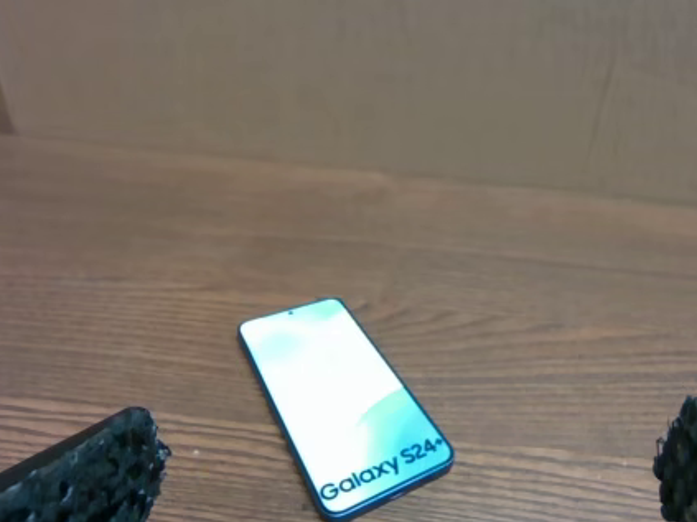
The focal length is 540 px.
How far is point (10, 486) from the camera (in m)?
0.06
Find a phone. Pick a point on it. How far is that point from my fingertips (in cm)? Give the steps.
Where the fingertips would meet: pixel (416, 439), depth ≈ 9.5 cm
Phone: pixel (371, 447), depth ≈ 28.2 cm
Forward = object depth - fingertip depth = 28.2 - 9.5 = 18.7 cm
Right of the fingertips ≈ -2.6 cm
Down from the fingertips ≈ 7.1 cm
Total distance = √(forward² + right² + down²) = √(18.7² + (-2.6)² + 7.1²) = 20.2 cm
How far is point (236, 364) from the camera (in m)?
0.34
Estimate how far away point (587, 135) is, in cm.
59.6
